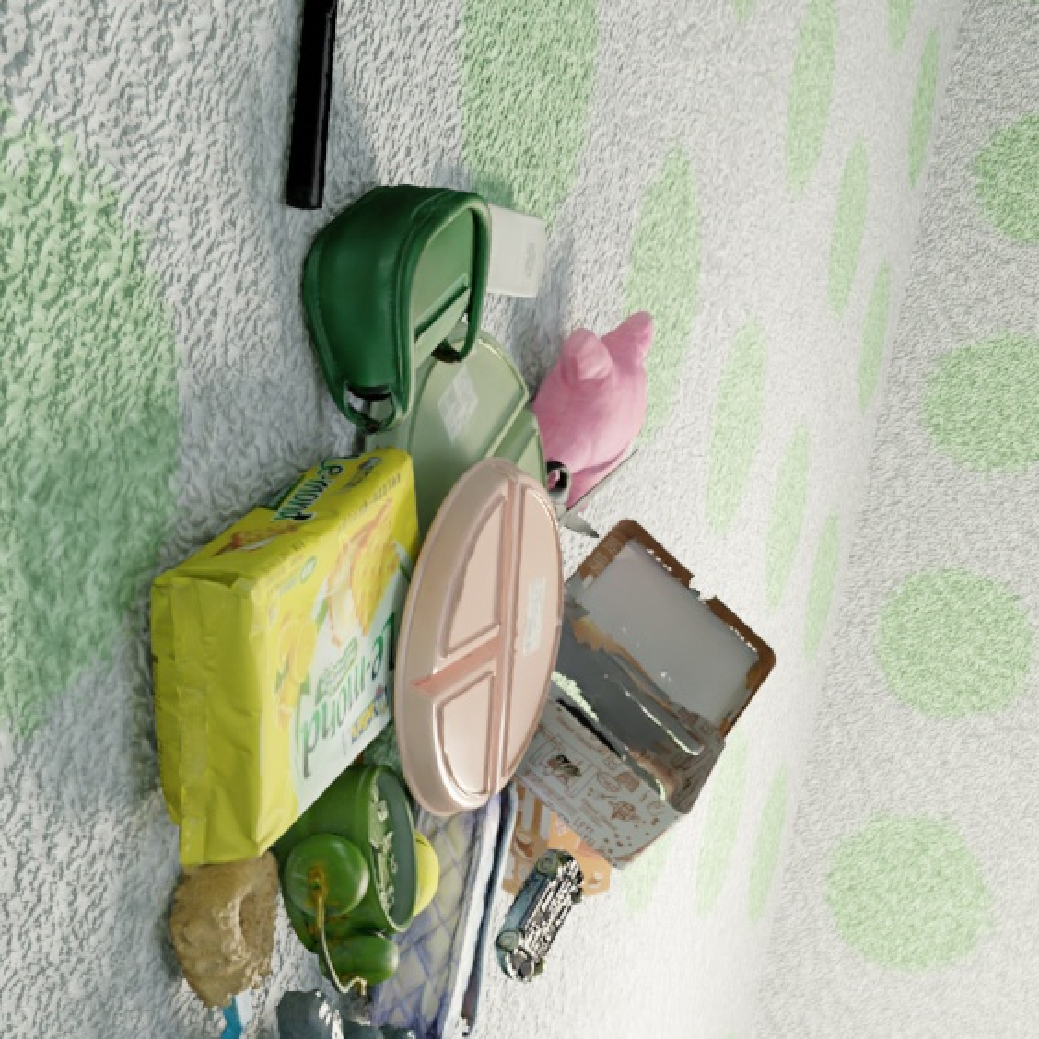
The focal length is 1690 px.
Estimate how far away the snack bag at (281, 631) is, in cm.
91.3
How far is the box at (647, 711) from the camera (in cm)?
131.1
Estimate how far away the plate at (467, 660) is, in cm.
106.5
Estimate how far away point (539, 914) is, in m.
1.241
